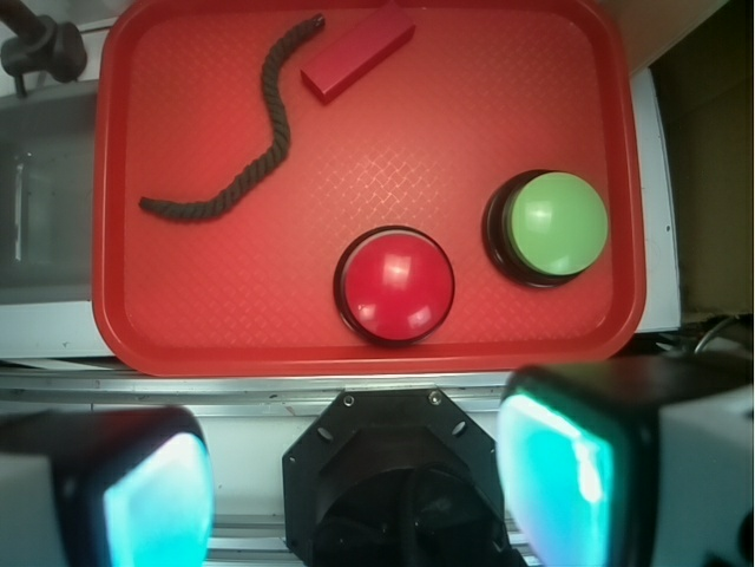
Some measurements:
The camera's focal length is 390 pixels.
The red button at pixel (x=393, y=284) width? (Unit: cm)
about 8.3 cm
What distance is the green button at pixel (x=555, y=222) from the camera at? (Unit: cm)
about 26.2 cm
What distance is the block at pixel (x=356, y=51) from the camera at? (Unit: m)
about 0.290 m
